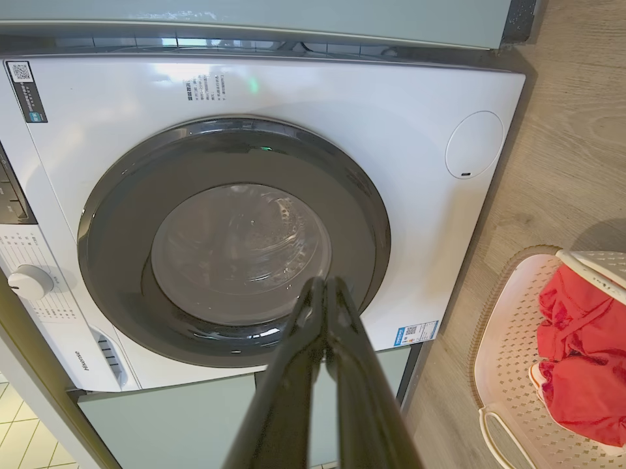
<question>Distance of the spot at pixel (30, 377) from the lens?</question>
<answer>23.5 in from the camera.</answer>
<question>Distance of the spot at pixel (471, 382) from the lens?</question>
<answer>19.7 in from the camera.</answer>
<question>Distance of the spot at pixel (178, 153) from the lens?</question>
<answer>16.4 in from the camera.</answer>
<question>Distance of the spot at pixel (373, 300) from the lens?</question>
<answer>26.6 in from the camera.</answer>
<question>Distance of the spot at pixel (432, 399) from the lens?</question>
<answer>35.7 in from the camera.</answer>
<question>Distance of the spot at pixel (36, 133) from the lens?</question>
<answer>16.1 in from the camera.</answer>
